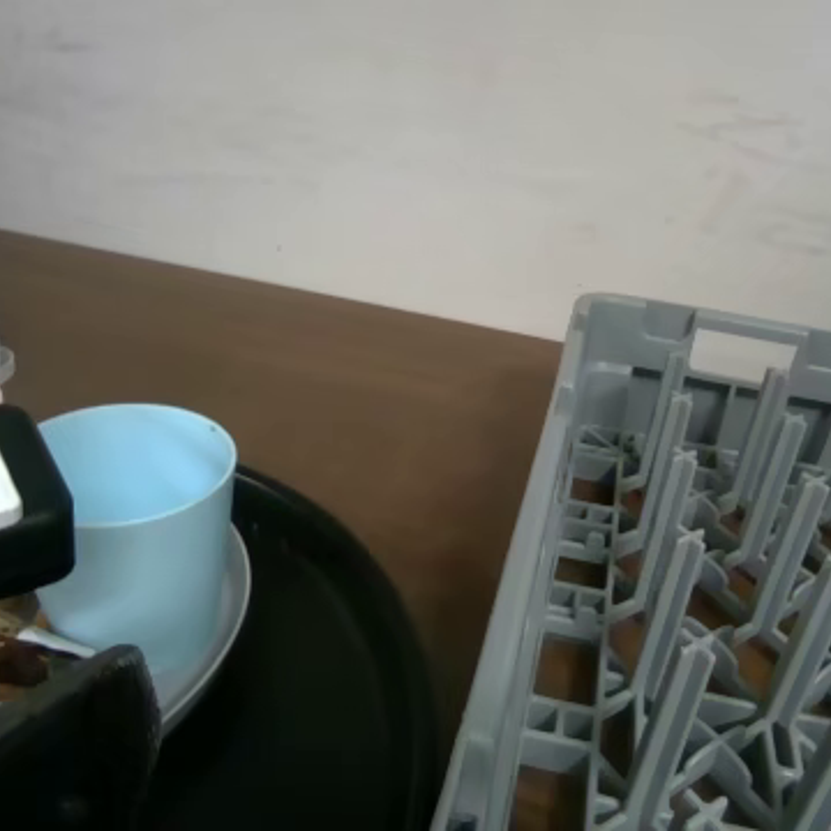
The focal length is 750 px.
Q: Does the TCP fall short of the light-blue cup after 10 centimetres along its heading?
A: yes
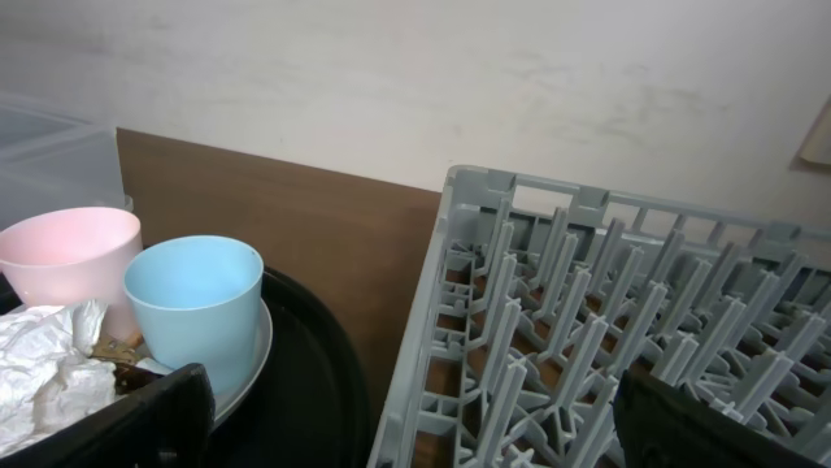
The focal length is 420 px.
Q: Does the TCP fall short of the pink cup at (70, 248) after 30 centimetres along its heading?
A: no
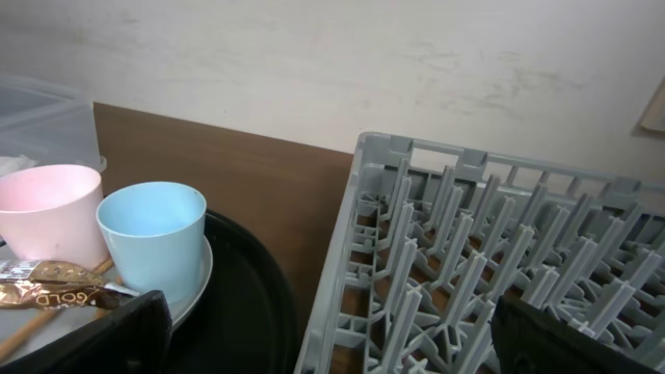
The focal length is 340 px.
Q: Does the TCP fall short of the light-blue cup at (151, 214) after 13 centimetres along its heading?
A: yes
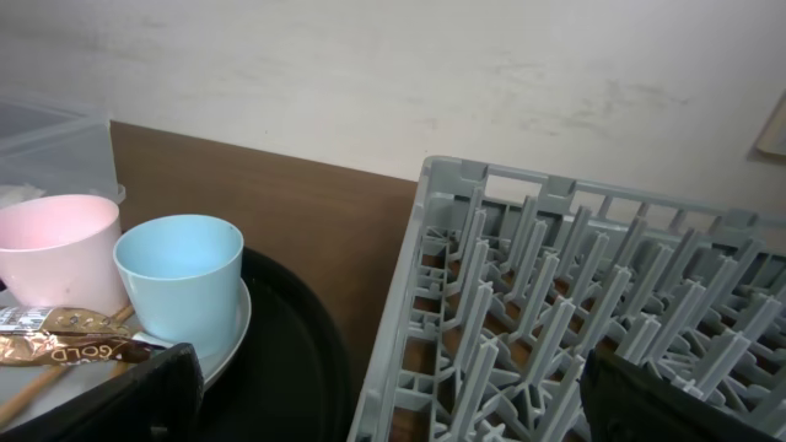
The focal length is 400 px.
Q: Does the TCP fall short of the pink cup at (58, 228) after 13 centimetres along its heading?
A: yes
